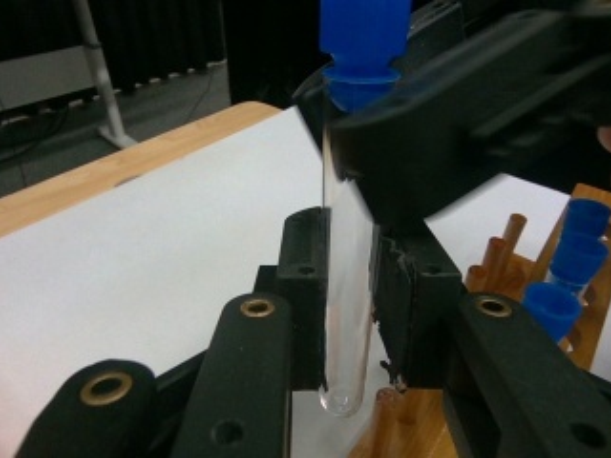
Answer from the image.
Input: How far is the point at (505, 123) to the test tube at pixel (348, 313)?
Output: 48 mm
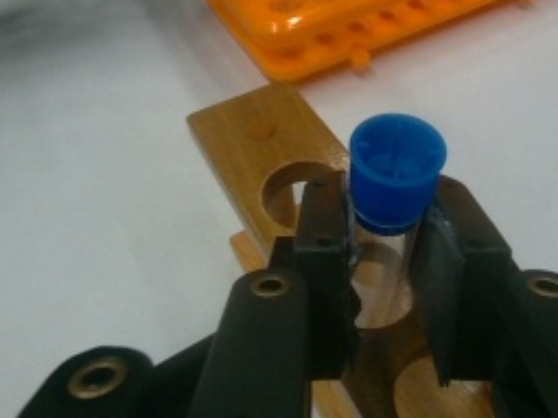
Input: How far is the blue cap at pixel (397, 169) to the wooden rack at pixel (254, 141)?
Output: 71 mm
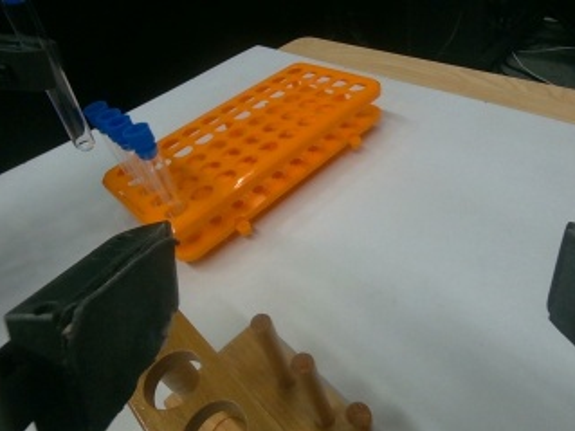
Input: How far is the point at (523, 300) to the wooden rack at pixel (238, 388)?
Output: 181 mm
